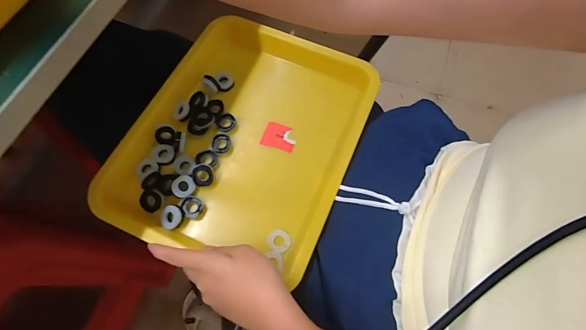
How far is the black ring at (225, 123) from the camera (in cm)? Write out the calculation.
Edges: (218, 128), (234, 117)
Actual size ≈ 2.6 cm
Size in the image = √((234 - 218)² + (128 - 117)²) = 19 px
Focal length ≈ 310 px
Distance = focal length · actual size / size in the image = 310 · 2.6 / 19 = 42.4 cm
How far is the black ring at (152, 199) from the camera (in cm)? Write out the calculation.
Edges: (150, 189), (150, 213)
Actual size ≈ 2.8 cm
Size in the image = 213 - 189 = 24 px
Distance = focal length · actual size / size in the image = 310 · 2.8 / 24 = 36.2 cm
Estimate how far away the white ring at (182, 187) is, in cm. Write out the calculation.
Edges: (170, 186), (196, 186)
Actual size ≈ 3.1 cm
Size in the image = 196 - 170 = 26 px
Distance = focal length · actual size / size in the image = 310 · 3.1 / 26 = 37.0 cm
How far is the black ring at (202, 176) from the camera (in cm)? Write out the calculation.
Edges: (191, 175), (213, 175)
Actual size ≈ 2.8 cm
Size in the image = 213 - 191 = 22 px
Distance = focal length · actual size / size in the image = 310 · 2.8 / 22 = 39.5 cm
